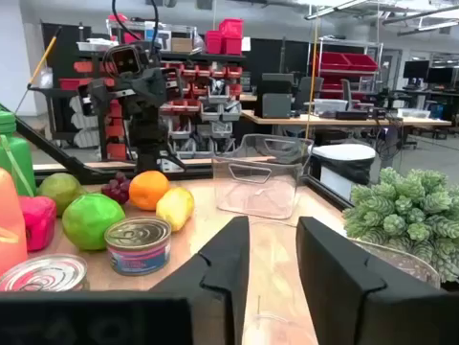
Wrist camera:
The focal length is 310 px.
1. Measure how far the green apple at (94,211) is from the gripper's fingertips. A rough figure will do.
0.38 m
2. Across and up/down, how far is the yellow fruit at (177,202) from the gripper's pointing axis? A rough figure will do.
0.12 m left / 0.17 m down
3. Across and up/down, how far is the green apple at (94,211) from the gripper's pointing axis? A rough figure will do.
0.21 m left / 0.14 m down
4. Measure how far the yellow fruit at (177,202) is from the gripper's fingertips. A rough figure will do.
0.42 m
